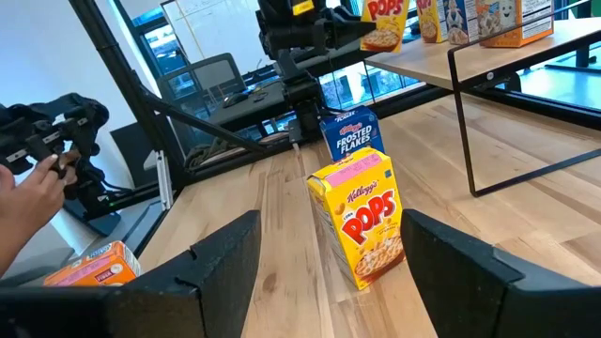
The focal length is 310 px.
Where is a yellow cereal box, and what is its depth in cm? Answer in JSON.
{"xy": [355, 198], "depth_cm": 27.5}
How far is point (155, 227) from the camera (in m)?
0.620
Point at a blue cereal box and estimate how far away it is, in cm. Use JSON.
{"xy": [349, 130], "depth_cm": 41.7}
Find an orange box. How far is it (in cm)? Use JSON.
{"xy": [109, 268], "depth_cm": 27.8}
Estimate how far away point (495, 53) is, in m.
0.364
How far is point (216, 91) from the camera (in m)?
1.739
